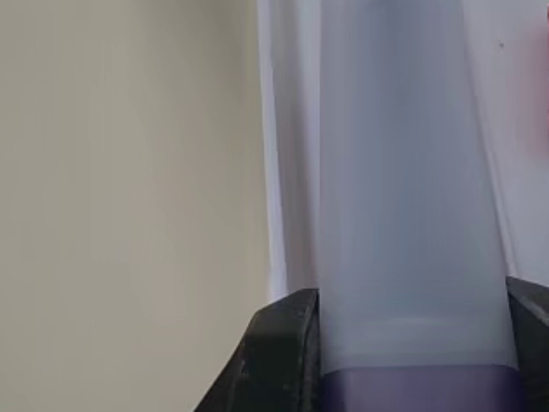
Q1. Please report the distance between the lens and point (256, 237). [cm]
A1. 12.9 cm

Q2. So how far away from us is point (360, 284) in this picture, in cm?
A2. 9.1 cm

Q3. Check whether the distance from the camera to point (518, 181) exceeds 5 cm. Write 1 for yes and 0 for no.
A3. 1

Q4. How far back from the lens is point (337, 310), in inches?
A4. 3.5 in

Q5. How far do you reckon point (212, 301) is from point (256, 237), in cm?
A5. 1.4 cm

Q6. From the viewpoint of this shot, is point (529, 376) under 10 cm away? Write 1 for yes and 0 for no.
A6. 1

